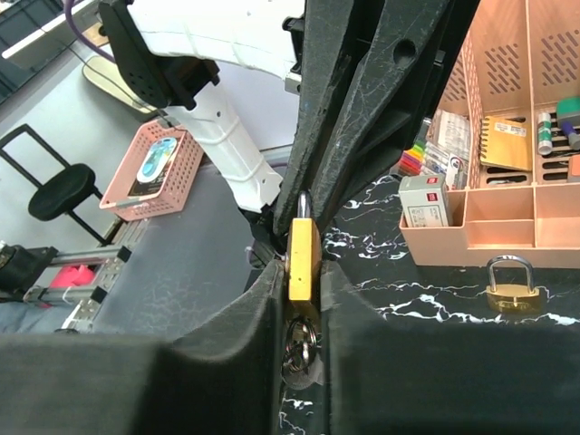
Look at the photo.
(1) which is deeper the point at (43, 100) or the point at (189, 154)
(A) the point at (43, 100) (B) the point at (189, 154)
Solution: A
(2) Say the depth of the point at (460, 222).
(A) 51.2 centimetres (B) 75.8 centimetres
Solution: A
(3) Figure out whether the point at (149, 77) or the point at (175, 264) is nearer the camera.
(A) the point at (149, 77) (B) the point at (175, 264)
Solution: A
(4) What's the camera depth reading for the point at (529, 24)?
(A) 31.3 centimetres (B) 53.8 centimetres
Solution: B
(5) In the actual world, the point at (132, 286) is how far from the point at (529, 24)?
(A) 174.5 centimetres (B) 43.7 centimetres (C) 348.4 centimetres (D) 87.3 centimetres
Solution: D
(6) Calculate the distance from the point at (43, 100) to the point at (189, 154).
(A) 173.3 centimetres (B) 360.5 centimetres (C) 83.3 centimetres
Solution: A
(7) 40 centimetres: is the point at (132, 286) farther than that from the camera?
(A) Yes (B) No
Solution: A
(8) Length of the straight line joining the point at (175, 264) and the point at (149, 77)?
(A) 50.8 centimetres (B) 33.9 centimetres
Solution: A
